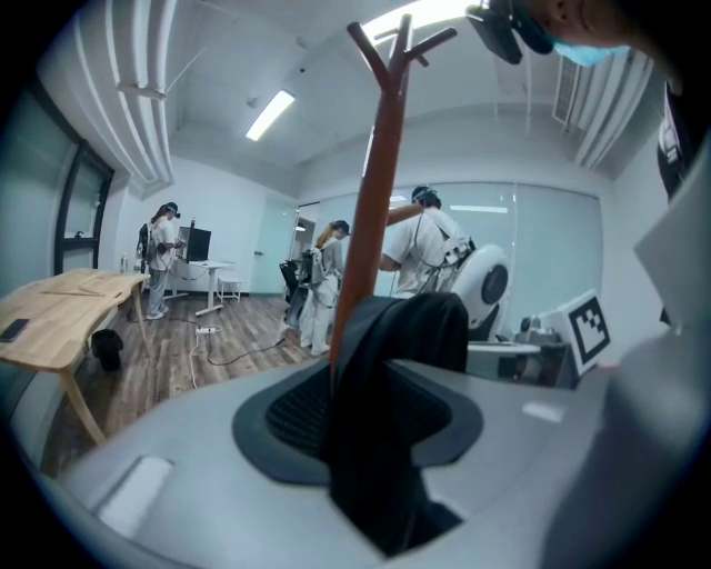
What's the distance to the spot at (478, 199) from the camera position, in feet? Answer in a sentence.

From the lens, the spot at (478, 199) is about 5.8ft away.

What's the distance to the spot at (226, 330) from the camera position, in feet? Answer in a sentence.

From the lens, the spot at (226, 330) is about 6.4ft away.

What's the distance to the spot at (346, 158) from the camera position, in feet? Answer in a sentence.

From the lens, the spot at (346, 158) is about 10.2ft away.

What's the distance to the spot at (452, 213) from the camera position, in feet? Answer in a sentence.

From the lens, the spot at (452, 213) is about 6.5ft away.

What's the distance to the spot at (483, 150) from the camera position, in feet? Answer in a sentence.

From the lens, the spot at (483, 150) is about 5.3ft away.

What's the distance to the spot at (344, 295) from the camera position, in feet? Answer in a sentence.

From the lens, the spot at (344, 295) is about 0.5ft away.

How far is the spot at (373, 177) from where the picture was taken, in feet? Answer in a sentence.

From where the picture was taken, the spot at (373, 177) is about 0.5ft away.

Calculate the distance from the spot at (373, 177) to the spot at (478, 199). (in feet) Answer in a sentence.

The vector from the spot at (373, 177) to the spot at (478, 199) has a length of 8.0ft.

